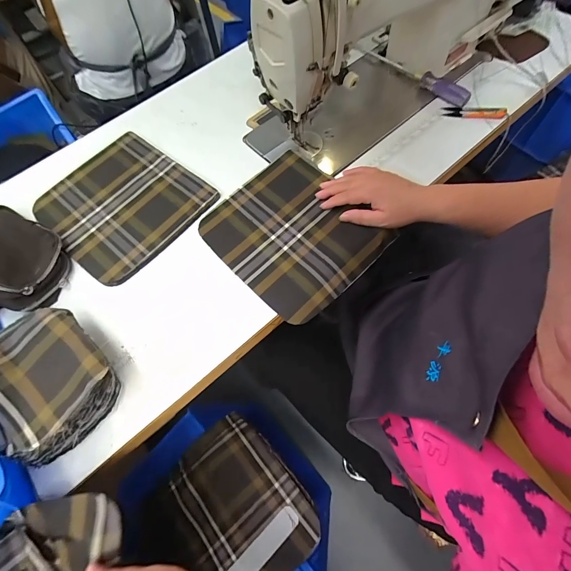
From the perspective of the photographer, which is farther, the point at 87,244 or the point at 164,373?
the point at 87,244

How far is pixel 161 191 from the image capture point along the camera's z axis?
1.689 ft

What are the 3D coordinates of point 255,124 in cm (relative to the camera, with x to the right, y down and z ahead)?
(-5.5, -29.7, 57.2)

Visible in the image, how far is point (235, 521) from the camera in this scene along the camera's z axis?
19.48 inches

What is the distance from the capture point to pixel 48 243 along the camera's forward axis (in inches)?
18.16

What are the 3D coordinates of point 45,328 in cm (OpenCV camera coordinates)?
(-29.2, 5.3, 37.9)

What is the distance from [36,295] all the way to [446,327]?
52.2cm

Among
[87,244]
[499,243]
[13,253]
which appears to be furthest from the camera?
[87,244]

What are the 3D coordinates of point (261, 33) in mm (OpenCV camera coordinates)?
(-29, -300, 371)

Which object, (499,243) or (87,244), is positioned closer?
(499,243)

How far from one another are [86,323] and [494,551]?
0.490 meters

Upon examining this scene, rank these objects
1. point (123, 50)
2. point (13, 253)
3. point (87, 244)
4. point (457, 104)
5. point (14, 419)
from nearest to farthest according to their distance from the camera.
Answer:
point (14, 419) → point (13, 253) → point (87, 244) → point (457, 104) → point (123, 50)

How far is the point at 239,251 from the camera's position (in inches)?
18.43

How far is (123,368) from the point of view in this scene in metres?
0.413

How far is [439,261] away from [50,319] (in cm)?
58.9

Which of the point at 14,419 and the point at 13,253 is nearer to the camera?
the point at 14,419

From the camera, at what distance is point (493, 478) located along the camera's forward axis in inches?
7.64

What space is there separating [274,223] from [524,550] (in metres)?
0.423

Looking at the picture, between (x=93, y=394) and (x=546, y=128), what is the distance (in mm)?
1058

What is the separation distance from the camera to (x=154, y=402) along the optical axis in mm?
392

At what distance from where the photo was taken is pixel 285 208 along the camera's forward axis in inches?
19.34

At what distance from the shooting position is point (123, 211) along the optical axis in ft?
1.646

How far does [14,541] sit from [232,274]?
0.380 metres
